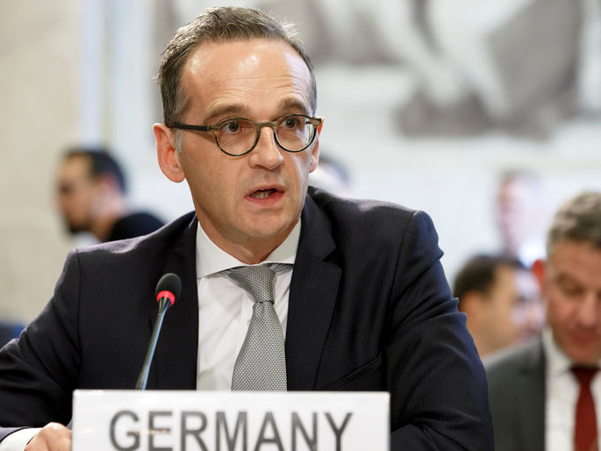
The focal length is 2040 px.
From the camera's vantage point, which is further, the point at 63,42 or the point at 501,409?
the point at 63,42

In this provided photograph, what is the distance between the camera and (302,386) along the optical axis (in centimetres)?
431

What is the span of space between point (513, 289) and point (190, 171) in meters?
4.68

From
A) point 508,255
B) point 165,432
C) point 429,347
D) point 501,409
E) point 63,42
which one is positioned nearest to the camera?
point 165,432

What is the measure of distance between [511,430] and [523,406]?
115mm

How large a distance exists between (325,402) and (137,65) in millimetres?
10744

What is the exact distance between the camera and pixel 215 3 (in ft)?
45.2

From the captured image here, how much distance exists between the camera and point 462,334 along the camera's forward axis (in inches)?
167

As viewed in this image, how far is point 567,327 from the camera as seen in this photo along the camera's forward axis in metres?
6.64

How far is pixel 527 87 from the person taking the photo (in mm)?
13506

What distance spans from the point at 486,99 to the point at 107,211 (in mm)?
3307

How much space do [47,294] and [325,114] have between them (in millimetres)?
2210

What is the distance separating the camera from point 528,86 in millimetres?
13506

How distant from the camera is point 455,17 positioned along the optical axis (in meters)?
13.6

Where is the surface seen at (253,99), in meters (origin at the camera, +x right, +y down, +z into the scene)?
(-0.10, -0.26, 4.27)

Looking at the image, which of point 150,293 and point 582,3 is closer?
point 150,293

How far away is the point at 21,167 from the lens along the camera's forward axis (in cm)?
1343

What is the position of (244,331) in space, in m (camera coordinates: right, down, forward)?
(-0.12, 0.23, 4.50)

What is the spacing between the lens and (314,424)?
317 cm

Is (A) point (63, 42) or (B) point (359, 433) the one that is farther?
(A) point (63, 42)

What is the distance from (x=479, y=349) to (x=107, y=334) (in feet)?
15.1

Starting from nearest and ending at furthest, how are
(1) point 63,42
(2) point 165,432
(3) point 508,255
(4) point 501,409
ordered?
(2) point 165,432
(4) point 501,409
(3) point 508,255
(1) point 63,42

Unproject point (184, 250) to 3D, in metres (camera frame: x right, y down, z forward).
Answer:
(-0.27, 0.06, 4.71)
